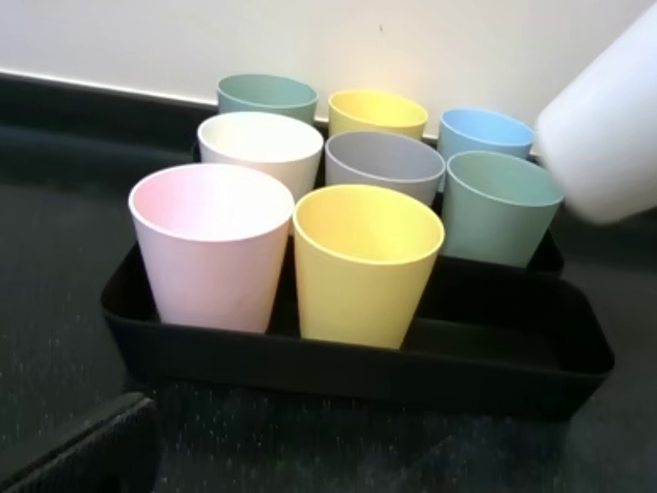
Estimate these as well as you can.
Planning a pinch grasp on the yellow cup at pixel [366, 231]: how wide is it? ~6 centimeters.
How wide is the pink cup at pixel [212, 209] from the gripper's point of view? ~7 centimeters.
Work out which of the black tray at pixel [525, 336] and the yellow cup at pixel [366, 231] is closer to the camera. The yellow cup.
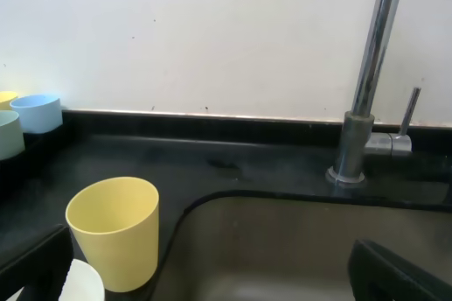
Work out which of the blue cup at pixel [38, 108] and the faucet at pixel [344, 173] is closer to the camera. The faucet.
